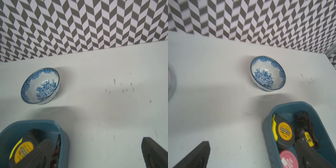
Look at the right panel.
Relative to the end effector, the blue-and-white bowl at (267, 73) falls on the right.
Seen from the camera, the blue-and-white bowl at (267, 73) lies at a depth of 0.355 meters.
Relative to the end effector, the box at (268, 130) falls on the right.
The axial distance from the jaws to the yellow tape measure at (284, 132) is 0.113 meters.
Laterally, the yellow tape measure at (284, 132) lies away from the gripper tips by 0.104 meters right.
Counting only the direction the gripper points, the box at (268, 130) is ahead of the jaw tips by 0.096 meters.
